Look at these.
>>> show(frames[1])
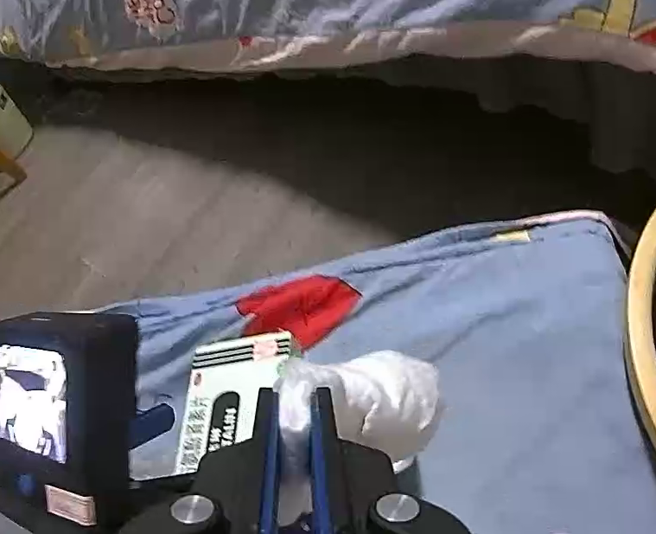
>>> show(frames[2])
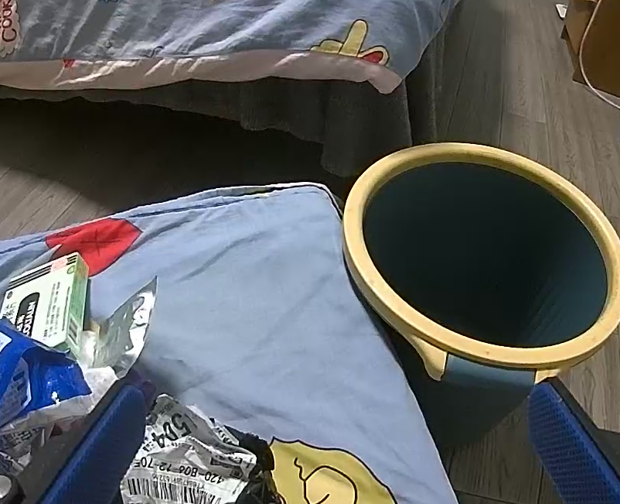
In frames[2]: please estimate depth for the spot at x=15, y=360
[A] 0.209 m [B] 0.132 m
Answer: [A]
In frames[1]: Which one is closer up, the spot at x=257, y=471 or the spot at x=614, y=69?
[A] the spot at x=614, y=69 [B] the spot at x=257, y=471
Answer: [B]
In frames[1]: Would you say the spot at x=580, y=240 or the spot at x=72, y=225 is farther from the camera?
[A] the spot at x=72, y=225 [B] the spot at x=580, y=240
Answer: [A]
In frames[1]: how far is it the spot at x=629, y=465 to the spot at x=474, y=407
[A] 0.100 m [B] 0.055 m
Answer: [A]
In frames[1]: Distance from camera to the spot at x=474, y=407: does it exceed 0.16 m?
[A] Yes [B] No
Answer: [A]
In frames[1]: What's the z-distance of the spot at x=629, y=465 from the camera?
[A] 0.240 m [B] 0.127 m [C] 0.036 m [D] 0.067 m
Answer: [A]
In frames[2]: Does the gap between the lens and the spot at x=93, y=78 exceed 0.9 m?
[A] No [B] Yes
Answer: [A]
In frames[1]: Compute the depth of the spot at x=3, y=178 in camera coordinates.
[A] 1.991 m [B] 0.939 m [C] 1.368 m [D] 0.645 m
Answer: [C]
